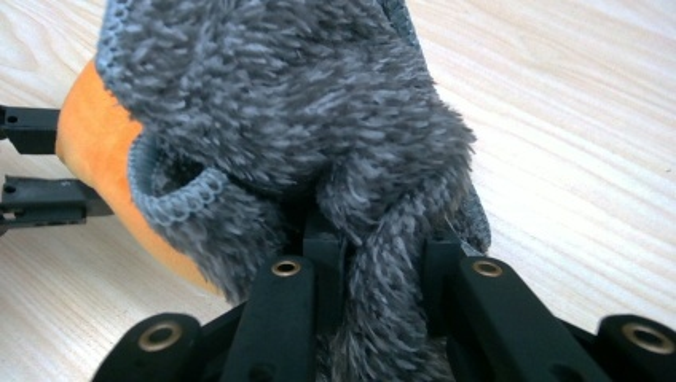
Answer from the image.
Input: Tell me: the point at 316,204 or the point at 488,300, which is nearer the camera?
Output: The point at 488,300 is nearer.
Input: How far away does the point at 463,139 sit from the point where this was shot in cm?
Output: About 8.1 centimeters.
Input: What is the depth value of the point at 485,136 in cm?
Output: 20.2 centimeters.
Input: Check: the point at 126,249 nearer than 43 centimeters to camera? Reply YES or NO.
Output: YES.
Input: Judging from the image, how far is the point at 139,40 from the point at 463,139 in cm?
Output: Roughly 7.2 centimeters in a straight line.
Input: how far away is the point at 485,136 from the point at 488,300
Measure in cm.
Output: That's roughly 16.1 centimeters.
Input: How far is the point at 139,40 from me, looking through this camera in cm?
Output: 6.8 centimeters or so.
Input: Check whether the distance from the camera to the point at 62,148 exceeds 6 centimeters. Reply YES or NO.
Output: YES.
